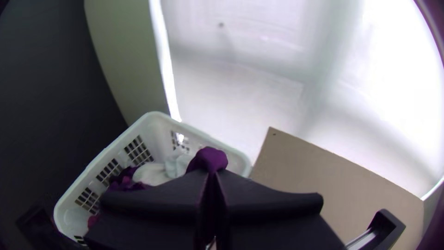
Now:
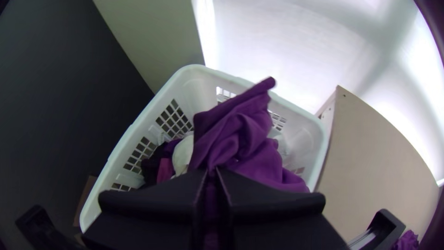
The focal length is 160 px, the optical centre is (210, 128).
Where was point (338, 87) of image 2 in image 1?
[270, 128]
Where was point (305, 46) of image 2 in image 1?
[242, 97]
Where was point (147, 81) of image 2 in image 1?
[128, 121]
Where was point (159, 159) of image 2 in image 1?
[122, 177]
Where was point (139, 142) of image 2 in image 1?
[110, 162]
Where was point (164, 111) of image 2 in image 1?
[131, 143]
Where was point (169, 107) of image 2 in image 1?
[134, 141]
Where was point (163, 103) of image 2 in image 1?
[130, 137]
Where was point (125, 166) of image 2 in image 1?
[97, 177]
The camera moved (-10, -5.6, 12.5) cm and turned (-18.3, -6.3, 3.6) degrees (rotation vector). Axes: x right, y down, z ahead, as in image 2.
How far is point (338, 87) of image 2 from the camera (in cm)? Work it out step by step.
Same point in image 1: (270, 128)
Lens distortion: too large to triangulate
Depth by eye: about 31.1 cm
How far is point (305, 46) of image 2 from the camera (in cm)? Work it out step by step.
Same point in image 1: (242, 97)
Lens distortion: too large to triangulate
Depth by eye: about 33.0 cm
